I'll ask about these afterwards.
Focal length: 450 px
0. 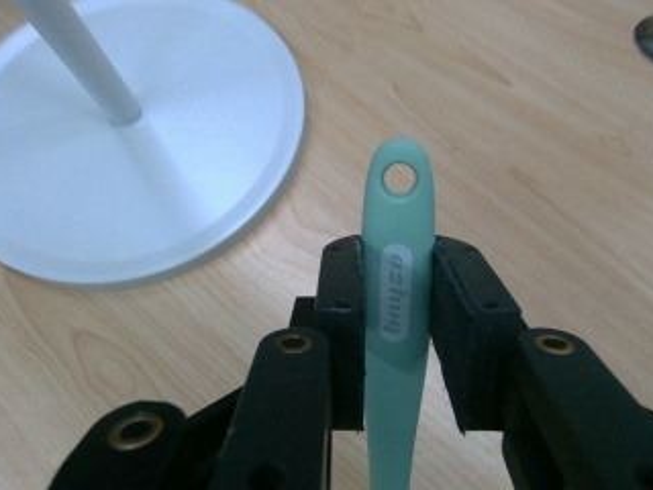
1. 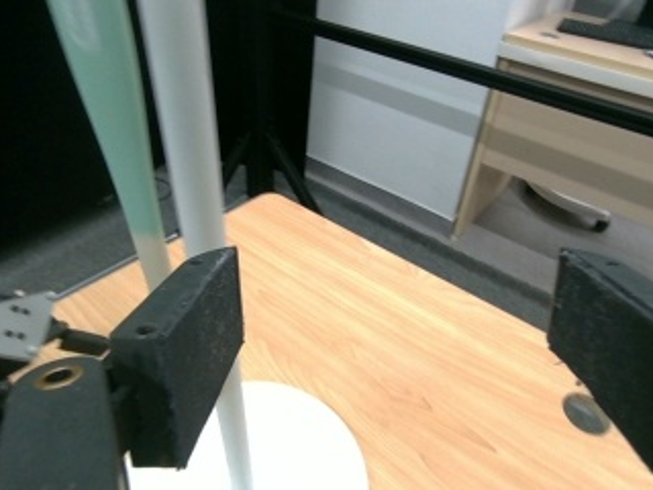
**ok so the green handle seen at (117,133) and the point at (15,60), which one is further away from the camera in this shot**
the point at (15,60)

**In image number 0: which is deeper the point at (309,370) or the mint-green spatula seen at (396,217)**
the mint-green spatula seen at (396,217)

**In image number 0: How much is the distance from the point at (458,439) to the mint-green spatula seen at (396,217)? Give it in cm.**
15.2 centimetres

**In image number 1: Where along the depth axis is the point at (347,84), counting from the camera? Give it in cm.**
166.1 centimetres

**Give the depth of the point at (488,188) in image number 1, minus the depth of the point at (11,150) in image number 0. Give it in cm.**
148.4 centimetres

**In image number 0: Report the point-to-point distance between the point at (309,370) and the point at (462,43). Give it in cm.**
28.8 centimetres

